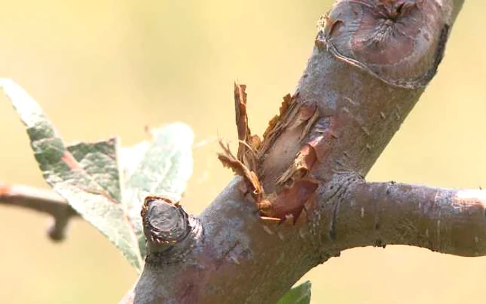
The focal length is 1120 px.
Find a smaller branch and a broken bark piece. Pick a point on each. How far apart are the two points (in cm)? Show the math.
Smaller branch: pixel (168, 230), depth ≈ 24.4 cm
Broken bark piece: pixel (244, 130), depth ≈ 25.7 cm
Gap in the image plane ≈ 2.8 cm
Depth gap = 25.7 − 24.4 = 1.3 cm
Distance = √(gap in the image plane² + depth gap²) = √(2.8² + 1.3²) = 3.1 cm
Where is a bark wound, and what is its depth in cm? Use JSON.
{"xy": [280, 168], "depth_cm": 25.2}
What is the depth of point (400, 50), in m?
0.262
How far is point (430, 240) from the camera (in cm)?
23.5
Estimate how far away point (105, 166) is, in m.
0.363
